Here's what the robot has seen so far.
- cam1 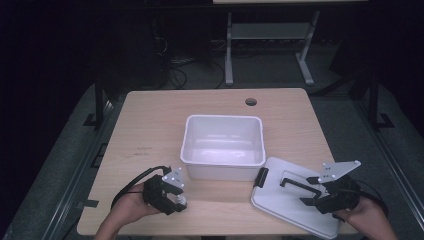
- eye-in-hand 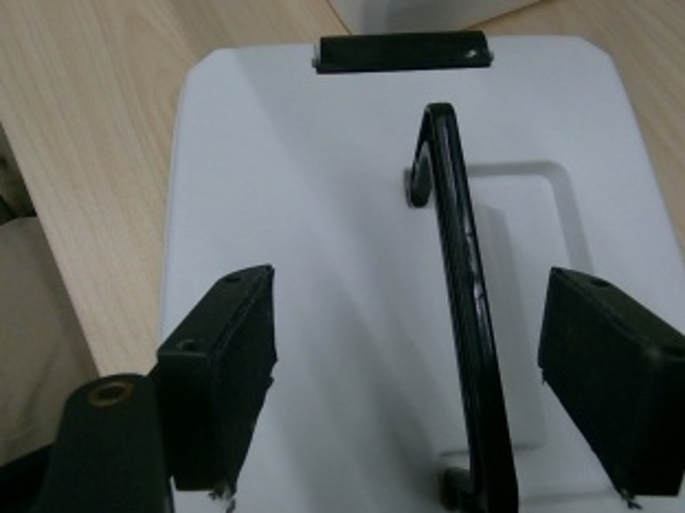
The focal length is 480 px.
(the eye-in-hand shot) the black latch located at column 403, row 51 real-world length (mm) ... 68
